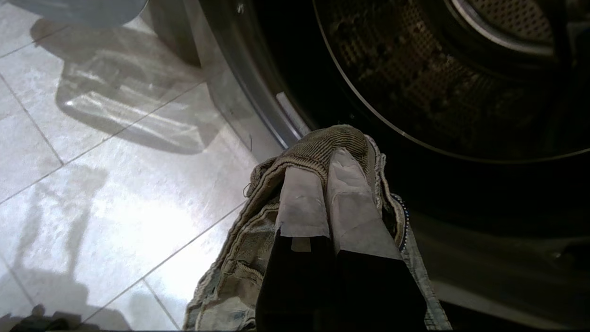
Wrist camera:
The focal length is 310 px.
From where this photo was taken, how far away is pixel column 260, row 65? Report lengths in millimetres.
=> I'd say 490mm.
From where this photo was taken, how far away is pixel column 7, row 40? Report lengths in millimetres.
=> I'd say 796mm.
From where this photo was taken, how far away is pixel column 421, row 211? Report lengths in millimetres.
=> I'd say 399mm.
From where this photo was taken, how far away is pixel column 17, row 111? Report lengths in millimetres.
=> I'd say 756mm.
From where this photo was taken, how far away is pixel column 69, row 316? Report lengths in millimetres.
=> I'd say 666mm.
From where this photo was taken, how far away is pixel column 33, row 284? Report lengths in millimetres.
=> I'd say 671mm.
